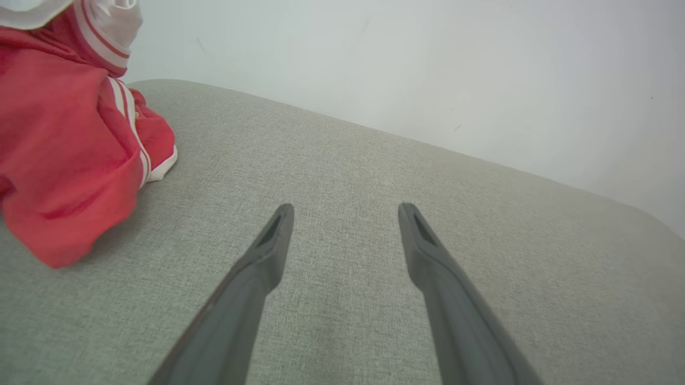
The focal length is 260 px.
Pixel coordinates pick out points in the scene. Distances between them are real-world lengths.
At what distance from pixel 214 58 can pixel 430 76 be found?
470 mm

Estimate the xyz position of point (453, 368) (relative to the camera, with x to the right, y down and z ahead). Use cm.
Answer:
(2.6, 3.9, 6.0)

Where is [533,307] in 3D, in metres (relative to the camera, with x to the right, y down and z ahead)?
(0.161, 0.089, 0.215)

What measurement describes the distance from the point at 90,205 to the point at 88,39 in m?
0.133

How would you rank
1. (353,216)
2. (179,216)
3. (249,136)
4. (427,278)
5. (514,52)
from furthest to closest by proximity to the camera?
1. (514,52)
2. (249,136)
3. (353,216)
4. (179,216)
5. (427,278)

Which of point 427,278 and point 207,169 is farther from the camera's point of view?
point 207,169

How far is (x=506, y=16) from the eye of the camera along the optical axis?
1.586 feet

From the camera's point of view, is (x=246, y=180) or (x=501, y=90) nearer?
(x=246, y=180)

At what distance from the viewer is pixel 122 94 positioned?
19.8 cm

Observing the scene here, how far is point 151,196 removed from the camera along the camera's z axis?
7.96 inches

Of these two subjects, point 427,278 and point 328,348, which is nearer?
point 427,278

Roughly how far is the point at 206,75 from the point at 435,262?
673 mm

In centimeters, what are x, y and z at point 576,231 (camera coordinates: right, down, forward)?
(29.9, 3.6, 32.3)

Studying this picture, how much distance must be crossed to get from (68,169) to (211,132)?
0.157m

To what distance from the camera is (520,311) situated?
0.683 feet

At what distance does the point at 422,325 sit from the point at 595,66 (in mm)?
697

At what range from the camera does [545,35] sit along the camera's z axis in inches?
19.51

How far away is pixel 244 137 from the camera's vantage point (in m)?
0.296

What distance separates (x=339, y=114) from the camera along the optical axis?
608mm

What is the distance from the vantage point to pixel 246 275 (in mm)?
74

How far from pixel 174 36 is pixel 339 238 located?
61.4 cm

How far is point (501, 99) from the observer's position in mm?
570

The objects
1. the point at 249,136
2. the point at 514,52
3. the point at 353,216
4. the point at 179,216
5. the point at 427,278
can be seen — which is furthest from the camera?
the point at 514,52
